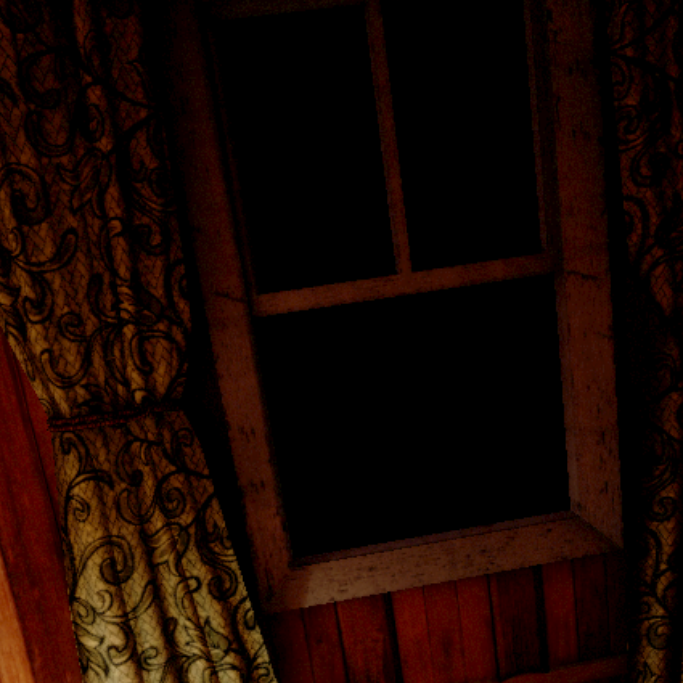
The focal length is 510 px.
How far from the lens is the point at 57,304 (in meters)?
1.15

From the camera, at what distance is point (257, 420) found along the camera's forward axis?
1.35 meters

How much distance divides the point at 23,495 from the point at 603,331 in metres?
1.62

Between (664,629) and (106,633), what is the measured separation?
1.48m

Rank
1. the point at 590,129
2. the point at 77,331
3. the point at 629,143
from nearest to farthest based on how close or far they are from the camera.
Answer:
the point at 77,331 < the point at 629,143 < the point at 590,129

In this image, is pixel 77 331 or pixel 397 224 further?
pixel 397 224

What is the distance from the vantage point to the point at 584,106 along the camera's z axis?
1.38 metres

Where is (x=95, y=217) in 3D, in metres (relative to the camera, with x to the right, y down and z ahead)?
(-0.54, -0.27, 1.16)

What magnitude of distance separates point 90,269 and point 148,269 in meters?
0.13

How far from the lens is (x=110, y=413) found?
1.18 meters

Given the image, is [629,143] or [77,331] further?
[629,143]

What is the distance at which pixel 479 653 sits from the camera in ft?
4.85

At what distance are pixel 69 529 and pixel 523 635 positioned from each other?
52.3 inches

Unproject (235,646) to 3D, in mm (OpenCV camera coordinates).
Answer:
(-275, 790, 1241)

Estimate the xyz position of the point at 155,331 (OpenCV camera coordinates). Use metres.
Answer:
(-0.43, -0.02, 1.18)

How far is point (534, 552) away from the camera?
144 centimetres

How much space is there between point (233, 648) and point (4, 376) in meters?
0.92

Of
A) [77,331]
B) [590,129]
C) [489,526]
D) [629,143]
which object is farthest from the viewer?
[489,526]

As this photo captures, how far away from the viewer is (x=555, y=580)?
1.49m

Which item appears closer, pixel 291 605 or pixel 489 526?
pixel 291 605

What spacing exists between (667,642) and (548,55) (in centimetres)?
159

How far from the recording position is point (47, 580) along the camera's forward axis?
134cm

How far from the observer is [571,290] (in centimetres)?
142
